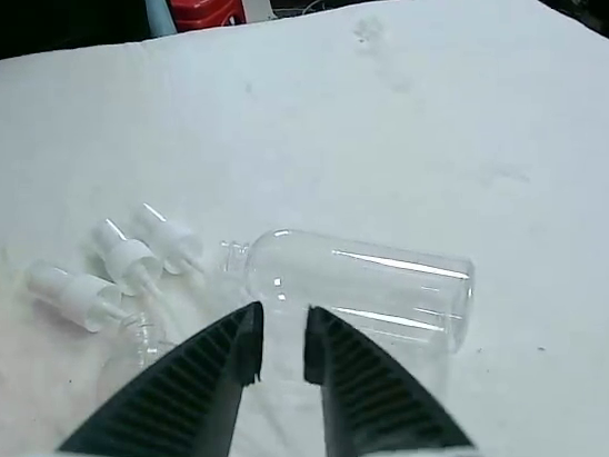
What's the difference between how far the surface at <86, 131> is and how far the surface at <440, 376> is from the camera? approximately 11.5 centimeters
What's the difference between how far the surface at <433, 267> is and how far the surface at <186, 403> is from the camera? approximately 16.1 centimeters
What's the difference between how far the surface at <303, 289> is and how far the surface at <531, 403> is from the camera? approximately 3.3 centimeters
